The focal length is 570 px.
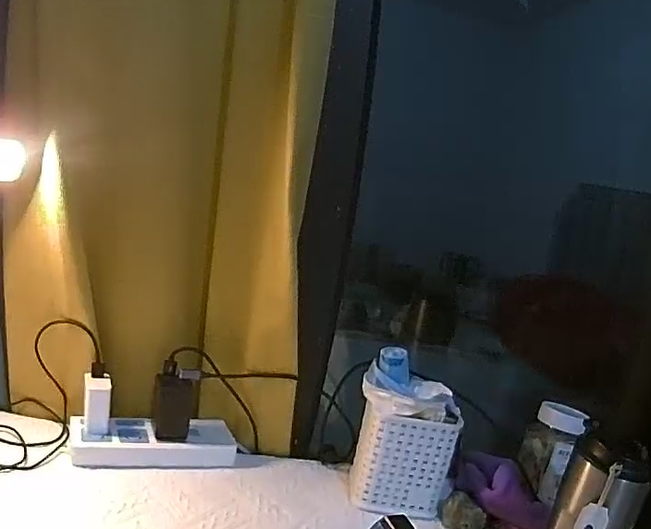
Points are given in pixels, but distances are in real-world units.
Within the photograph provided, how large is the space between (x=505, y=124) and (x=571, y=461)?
431mm

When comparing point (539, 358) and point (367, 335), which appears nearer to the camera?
point (367, 335)

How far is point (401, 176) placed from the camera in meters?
0.675

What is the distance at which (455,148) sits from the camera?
2.268 ft

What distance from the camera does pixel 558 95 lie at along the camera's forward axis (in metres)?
0.750

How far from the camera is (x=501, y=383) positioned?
73.0 centimetres

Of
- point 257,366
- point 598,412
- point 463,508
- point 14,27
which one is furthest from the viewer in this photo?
point 598,412

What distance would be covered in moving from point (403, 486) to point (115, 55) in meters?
0.528

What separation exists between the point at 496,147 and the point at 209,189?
372 mm

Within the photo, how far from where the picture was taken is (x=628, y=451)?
42.8cm

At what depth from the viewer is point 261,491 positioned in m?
0.572

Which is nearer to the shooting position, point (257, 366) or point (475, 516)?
point (475, 516)

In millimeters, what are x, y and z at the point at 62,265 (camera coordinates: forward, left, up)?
(549, 271, 4)

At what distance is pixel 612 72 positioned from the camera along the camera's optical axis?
2.601 feet

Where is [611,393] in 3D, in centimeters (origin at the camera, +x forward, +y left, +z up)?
(73.7, -42.4, -15.8)

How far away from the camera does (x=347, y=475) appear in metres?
0.646

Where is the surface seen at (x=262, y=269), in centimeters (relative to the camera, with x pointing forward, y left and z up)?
(58.6, 6.5, -0.5)

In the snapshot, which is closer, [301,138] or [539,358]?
[301,138]

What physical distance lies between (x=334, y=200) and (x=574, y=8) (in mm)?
516

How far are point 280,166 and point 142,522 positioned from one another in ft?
1.185

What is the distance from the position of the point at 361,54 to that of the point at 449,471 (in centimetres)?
47.0

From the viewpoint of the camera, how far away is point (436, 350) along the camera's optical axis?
2.371ft

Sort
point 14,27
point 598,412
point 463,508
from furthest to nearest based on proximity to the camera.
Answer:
point 598,412 → point 463,508 → point 14,27
